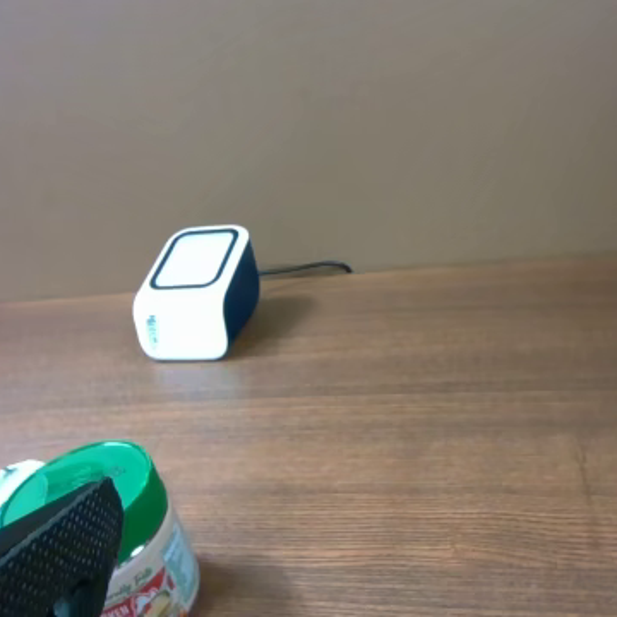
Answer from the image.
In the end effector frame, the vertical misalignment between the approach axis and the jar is 0.137 metres down.
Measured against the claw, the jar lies left.
